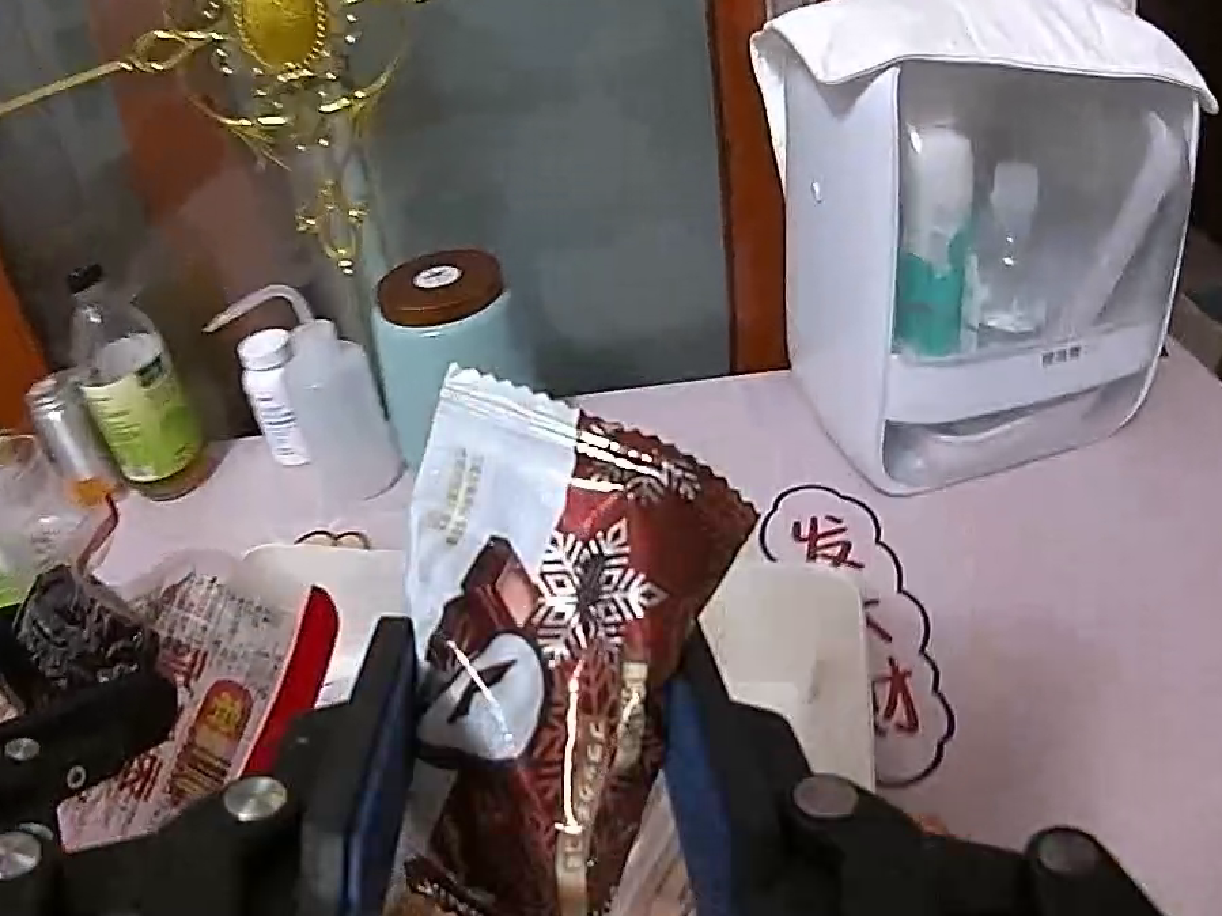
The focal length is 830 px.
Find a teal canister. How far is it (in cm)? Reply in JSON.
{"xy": [438, 305], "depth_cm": 51.9}
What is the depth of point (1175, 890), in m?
0.25
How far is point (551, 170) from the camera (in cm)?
58.1
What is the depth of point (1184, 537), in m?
0.41
